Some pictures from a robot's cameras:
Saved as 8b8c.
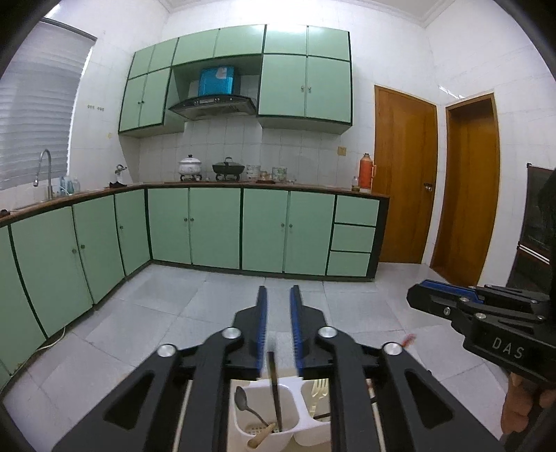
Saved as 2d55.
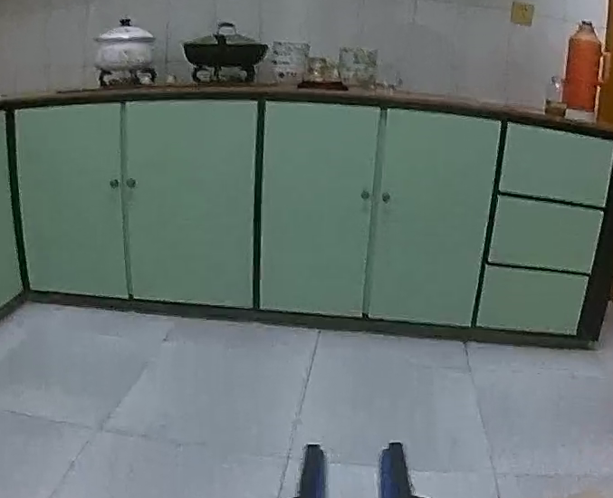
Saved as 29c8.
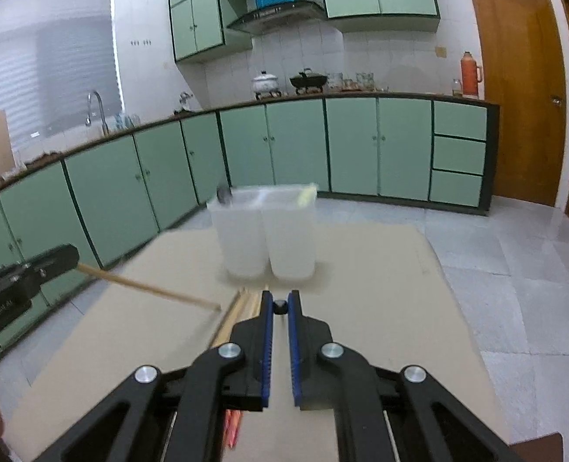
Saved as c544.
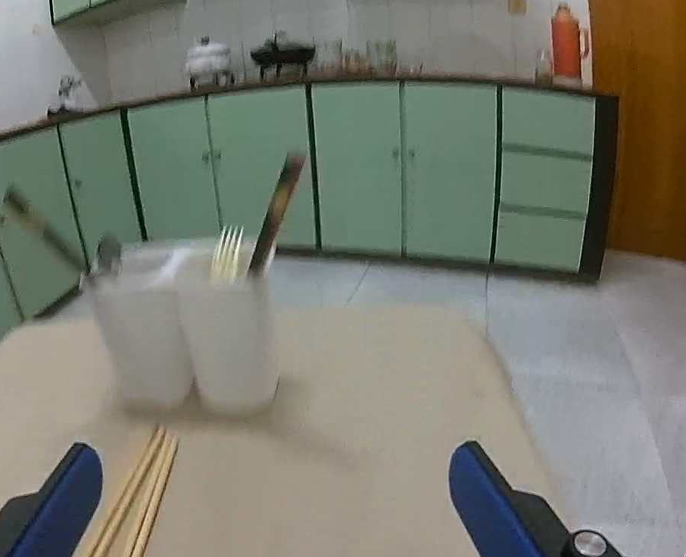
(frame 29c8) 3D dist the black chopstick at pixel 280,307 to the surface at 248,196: 30 cm
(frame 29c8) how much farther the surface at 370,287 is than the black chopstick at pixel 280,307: 24 cm
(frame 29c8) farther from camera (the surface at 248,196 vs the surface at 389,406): the surface at 248,196
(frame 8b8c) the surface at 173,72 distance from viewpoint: 144 cm
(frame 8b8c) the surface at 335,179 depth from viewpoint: 204 cm
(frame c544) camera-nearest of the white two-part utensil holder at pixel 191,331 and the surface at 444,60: the white two-part utensil holder at pixel 191,331
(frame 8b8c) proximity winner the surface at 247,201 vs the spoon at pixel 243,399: the spoon at pixel 243,399
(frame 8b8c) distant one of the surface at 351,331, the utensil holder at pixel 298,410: the surface at 351,331
